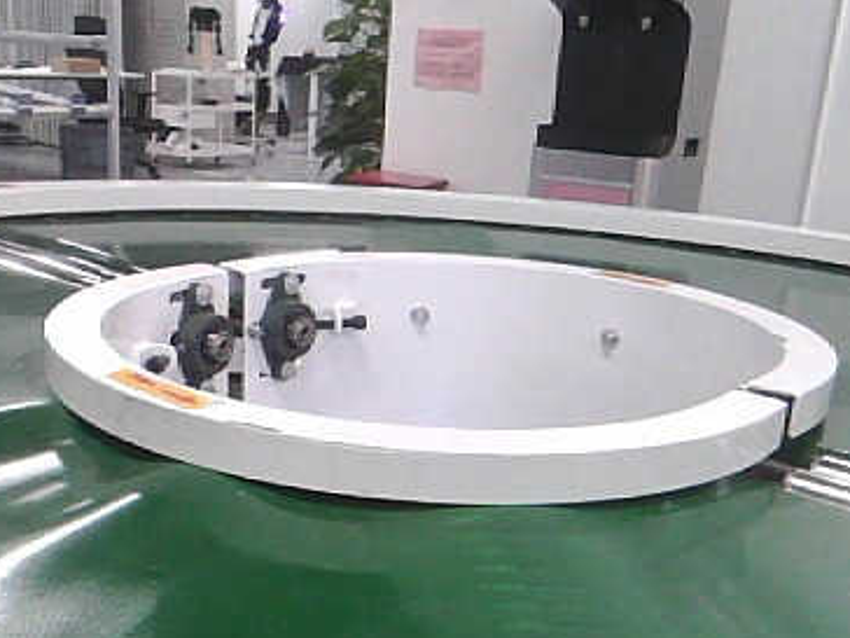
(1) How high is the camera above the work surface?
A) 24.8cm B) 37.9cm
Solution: A) 24.8cm
